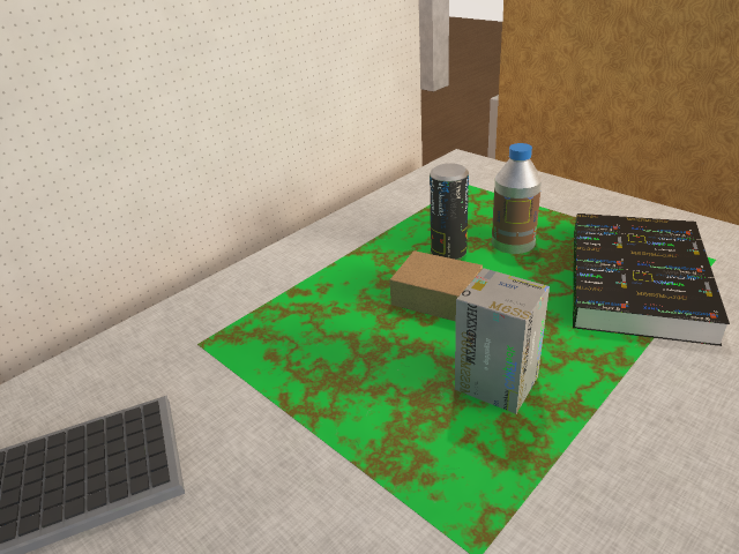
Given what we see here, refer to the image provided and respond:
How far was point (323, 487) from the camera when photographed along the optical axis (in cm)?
53.7

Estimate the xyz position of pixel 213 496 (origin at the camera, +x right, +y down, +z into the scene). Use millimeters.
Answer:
(-147, 206, 538)

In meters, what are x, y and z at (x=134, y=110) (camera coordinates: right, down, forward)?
(-0.324, -0.230, 0.790)

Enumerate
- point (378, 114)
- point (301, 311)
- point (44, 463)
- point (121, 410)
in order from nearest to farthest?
point (44, 463) → point (121, 410) → point (301, 311) → point (378, 114)

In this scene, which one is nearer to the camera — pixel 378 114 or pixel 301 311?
pixel 301 311

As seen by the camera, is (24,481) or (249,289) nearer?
(24,481)

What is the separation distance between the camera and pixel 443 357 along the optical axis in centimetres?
67.1

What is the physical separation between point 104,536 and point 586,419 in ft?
1.540

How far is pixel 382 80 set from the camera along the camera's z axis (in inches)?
43.71

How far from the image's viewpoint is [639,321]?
667 millimetres

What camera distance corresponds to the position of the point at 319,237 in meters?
0.926

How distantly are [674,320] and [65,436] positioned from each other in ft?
2.219

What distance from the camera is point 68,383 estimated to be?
681 mm

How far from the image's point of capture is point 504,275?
22.97 inches

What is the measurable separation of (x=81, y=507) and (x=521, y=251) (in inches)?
24.82

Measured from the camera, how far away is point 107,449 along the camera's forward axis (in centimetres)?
57.2

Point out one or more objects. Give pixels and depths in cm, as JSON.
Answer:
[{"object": "bottle", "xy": [516, 202], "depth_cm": 79.5}, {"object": "book", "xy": [644, 279], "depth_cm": 71.2}, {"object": "can", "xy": [448, 210], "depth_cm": 78.7}, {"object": "box", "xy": [431, 284], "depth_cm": 72.1}]

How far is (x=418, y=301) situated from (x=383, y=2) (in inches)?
24.22
